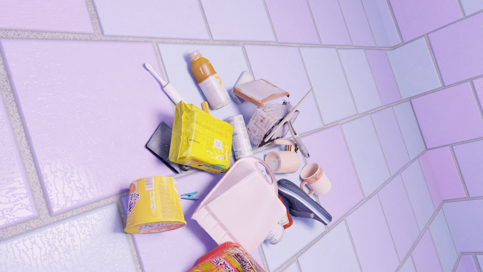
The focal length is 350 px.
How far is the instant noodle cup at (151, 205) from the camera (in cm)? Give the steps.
Endpoints: (126, 222), (186, 222)
Real size ≈ 14.1 cm
Apparent size = 186 - 126 = 60 px
Depth = focal length · real size / apparent size = 350 · 14.1 / 60 = 82.2 cm
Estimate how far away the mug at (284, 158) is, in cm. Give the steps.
Endpoints: (264, 158), (299, 158)
Real size ≈ 12.5 cm
Apparent size = 299 - 264 = 35 px
Depth = focal length · real size / apparent size = 350 · 12.5 / 35 = 125.0 cm
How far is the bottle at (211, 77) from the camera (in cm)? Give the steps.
Endpoints: (192, 52), (223, 107)
Real size ≈ 19.5 cm
Apparent size = √((223 - 192)² + (107 - 52)²) = 63 px
Depth = focal length · real size / apparent size = 350 · 19.5 / 63 = 108.3 cm
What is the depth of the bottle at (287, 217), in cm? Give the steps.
Endpoints: (263, 170), (288, 227)
Real size ≈ 21.1 cm
Apparent size = √((288 - 263)² + (227 - 170)²) = 62 px
Depth = focal length · real size / apparent size = 350 · 21.1 / 62 = 119.1 cm
